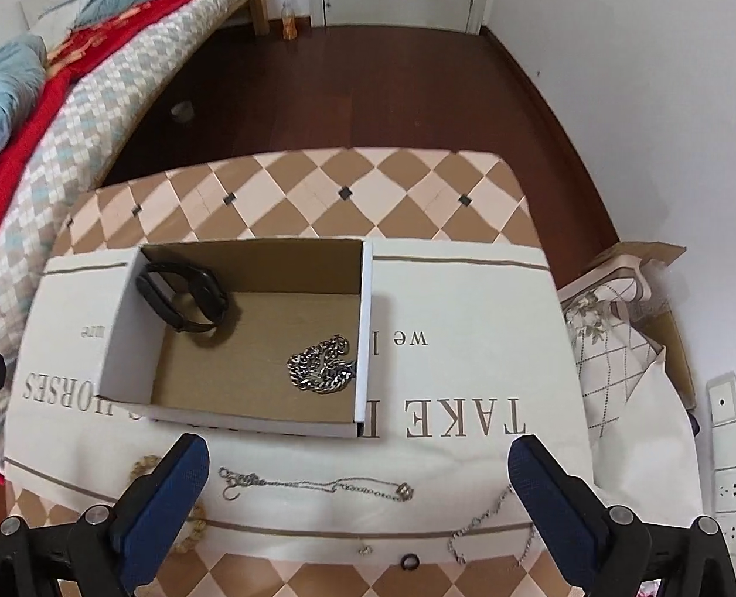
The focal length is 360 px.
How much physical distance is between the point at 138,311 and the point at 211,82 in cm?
152.7

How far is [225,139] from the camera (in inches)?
42.35

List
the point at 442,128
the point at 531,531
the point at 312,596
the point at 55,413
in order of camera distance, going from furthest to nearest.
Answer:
the point at 442,128
the point at 55,413
the point at 531,531
the point at 312,596

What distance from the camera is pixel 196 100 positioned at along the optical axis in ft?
4.001

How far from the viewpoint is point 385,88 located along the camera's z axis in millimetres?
1231

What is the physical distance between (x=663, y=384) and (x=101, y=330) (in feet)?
2.881

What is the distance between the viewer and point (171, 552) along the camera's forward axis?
19.3 centimetres

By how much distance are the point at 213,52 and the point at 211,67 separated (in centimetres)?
22.5

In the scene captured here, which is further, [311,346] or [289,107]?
[289,107]

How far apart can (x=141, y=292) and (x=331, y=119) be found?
1078mm

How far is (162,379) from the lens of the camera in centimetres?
25.7

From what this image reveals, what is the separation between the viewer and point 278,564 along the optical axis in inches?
7.79

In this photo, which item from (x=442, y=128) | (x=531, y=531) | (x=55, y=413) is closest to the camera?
(x=531, y=531)

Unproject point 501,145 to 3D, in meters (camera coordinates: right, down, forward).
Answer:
(0.451, -0.529, 1.096)

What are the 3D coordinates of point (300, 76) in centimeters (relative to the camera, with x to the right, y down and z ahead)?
(-26.8, -92.6, 127.7)

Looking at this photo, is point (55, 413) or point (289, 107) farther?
point (289, 107)

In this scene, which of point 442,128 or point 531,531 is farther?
point 442,128

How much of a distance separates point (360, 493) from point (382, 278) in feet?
0.568

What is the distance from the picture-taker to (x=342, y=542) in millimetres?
208

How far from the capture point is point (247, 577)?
0.191 meters

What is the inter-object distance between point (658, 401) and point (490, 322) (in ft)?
1.683

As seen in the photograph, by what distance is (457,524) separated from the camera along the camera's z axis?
0.216 meters

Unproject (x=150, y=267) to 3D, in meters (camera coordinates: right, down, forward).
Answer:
(-0.168, -0.028, 0.245)
